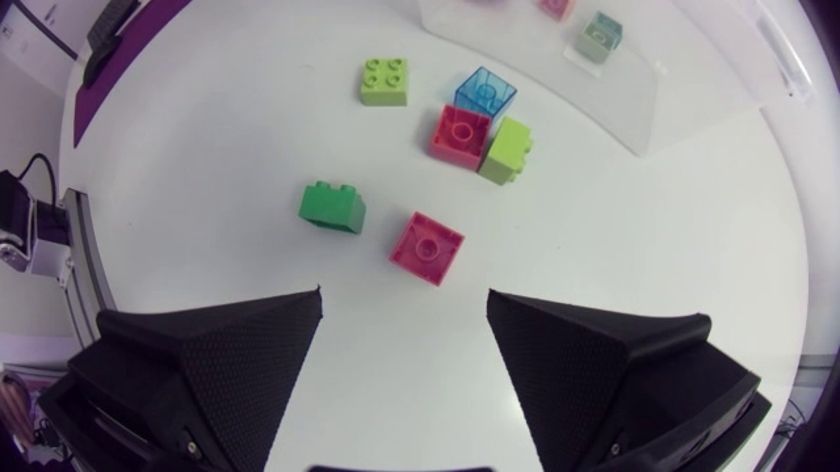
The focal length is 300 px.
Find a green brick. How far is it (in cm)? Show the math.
Pixel: (332, 206)
Edges: (329, 227), (337, 186)
Size in pixels = sqrt((337 - 329)^2 + (227 - 186)^2) = 42 px
Actual size ≈ 2.4 cm
Depth = focal length * actual size / size in pixels = 300 * 2.4 / 42 = 17.1 cm
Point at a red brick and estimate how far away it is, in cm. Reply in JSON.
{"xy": [427, 245], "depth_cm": 17.2}
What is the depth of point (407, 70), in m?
0.197
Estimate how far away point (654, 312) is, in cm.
16.7
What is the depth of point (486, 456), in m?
0.155
